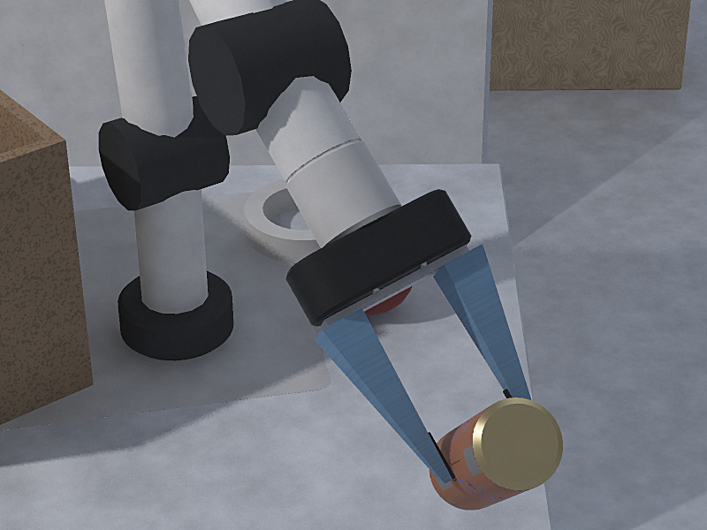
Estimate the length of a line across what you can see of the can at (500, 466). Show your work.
Real size ≈ 5.1 cm
Edge pixels: (475, 415), (515, 495)
Size in the image = √((515 - 475)² + (495 - 415)²) = 89 px
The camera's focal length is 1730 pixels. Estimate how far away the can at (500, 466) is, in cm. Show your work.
Distance from the camera = focal length · real size / size in the image = 1730 · 5.1 / 89 = 99.1 cm
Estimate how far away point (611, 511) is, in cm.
262.6
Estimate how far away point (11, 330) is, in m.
1.281
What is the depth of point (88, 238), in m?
1.535
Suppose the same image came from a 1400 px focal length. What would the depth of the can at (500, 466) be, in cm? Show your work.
Distance from the camera = focal length · real size / size in the image = 1400 · 5.1 / 89 = 80.2 cm
